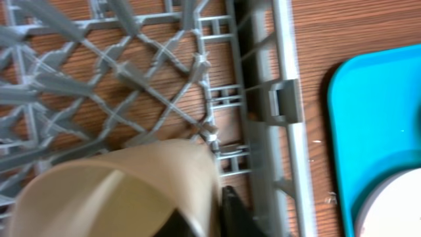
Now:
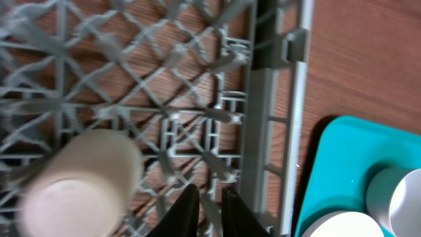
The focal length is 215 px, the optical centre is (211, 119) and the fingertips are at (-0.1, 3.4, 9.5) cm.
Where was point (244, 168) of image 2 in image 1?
[255, 167]
